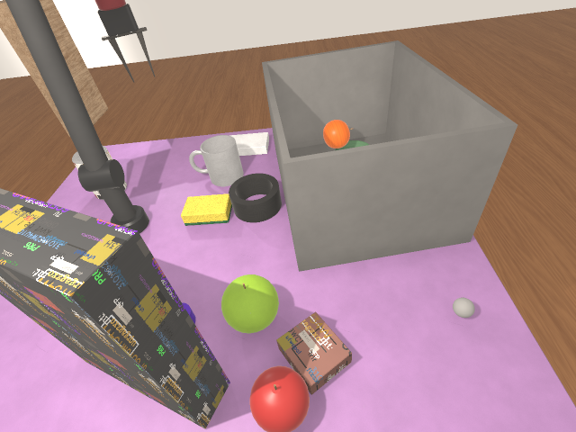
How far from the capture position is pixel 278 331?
1.557ft

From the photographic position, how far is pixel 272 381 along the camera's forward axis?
14.33 inches

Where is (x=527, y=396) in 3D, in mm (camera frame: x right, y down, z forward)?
(283, 213, 380)

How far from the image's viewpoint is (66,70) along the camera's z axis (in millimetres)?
501

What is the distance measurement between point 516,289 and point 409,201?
4.430 feet

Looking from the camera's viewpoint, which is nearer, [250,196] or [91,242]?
[91,242]

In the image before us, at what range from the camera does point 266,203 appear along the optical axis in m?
0.628

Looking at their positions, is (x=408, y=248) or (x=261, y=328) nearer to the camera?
(x=261, y=328)

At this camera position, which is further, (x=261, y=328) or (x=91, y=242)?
(x=261, y=328)

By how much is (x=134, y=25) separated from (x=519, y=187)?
212.8 centimetres

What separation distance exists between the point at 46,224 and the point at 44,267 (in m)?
0.050

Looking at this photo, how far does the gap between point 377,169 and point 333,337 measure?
0.230 m

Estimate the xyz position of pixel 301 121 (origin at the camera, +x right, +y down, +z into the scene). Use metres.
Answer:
(0.034, -0.230, 0.789)

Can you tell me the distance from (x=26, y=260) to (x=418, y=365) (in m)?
0.433

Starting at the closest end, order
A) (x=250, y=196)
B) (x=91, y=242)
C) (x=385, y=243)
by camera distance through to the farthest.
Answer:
(x=91, y=242), (x=385, y=243), (x=250, y=196)

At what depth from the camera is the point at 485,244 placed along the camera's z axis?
165.8 centimetres

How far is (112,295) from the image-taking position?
0.224 metres

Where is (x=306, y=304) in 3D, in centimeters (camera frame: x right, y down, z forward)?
(2.9, 13.8, 50.2)

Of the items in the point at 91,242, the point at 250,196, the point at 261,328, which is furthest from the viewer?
the point at 250,196

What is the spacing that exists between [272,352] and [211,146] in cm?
49.3

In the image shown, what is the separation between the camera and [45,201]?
94.05 inches

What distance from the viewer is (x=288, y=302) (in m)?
0.508

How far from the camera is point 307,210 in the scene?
18.03 inches
